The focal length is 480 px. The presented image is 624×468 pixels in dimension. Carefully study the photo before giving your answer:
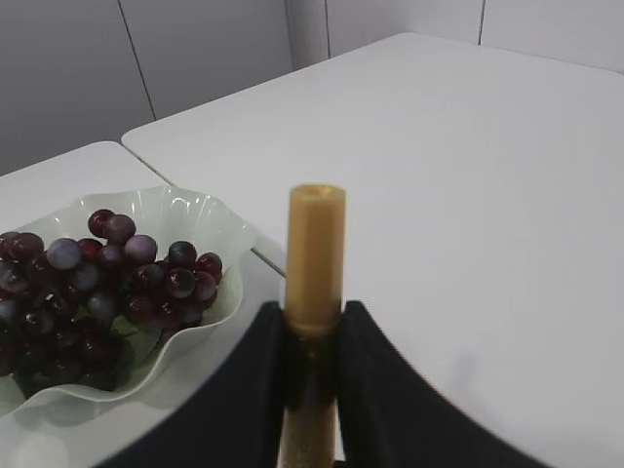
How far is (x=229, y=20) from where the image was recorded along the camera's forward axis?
1111 mm

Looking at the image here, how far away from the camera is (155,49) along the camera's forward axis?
101.6cm

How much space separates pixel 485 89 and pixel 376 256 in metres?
0.395

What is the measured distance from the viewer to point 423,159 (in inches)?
21.32

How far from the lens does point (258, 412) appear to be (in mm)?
74

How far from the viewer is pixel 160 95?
1.062 metres

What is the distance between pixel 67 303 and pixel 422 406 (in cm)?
29.2

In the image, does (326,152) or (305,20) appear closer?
(326,152)

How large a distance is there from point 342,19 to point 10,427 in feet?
3.376

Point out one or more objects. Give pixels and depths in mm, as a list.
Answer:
- pale green plate (211, 219): 404 mm
- gold glue stick (316, 244): 103 mm
- grape (88, 284): 291 mm

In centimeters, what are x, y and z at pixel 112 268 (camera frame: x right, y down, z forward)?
(-12.4, 3.3, 29.6)

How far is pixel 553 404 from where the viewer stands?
288mm

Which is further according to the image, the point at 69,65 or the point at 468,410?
the point at 69,65

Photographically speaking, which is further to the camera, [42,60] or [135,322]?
[42,60]

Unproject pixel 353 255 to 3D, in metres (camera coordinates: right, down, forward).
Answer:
(0.034, 0.036, 0.416)

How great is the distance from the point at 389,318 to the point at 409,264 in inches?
2.44

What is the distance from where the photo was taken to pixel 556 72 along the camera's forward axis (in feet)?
2.324

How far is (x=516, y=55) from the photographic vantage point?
0.783m
